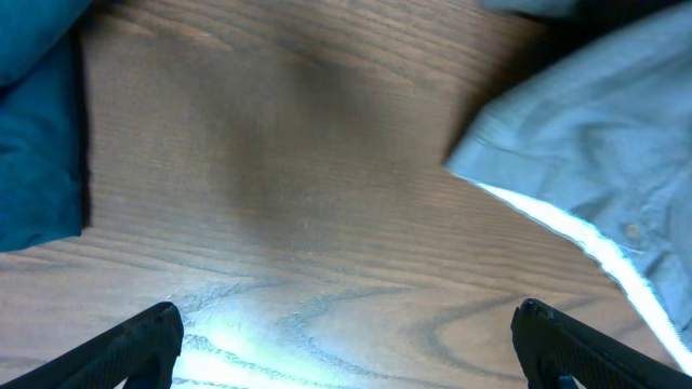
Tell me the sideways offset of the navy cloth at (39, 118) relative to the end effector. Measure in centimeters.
19.3 centimeters left
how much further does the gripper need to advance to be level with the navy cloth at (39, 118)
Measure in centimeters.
14.5 centimeters
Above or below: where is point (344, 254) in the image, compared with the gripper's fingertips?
above
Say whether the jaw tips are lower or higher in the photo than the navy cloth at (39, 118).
lower
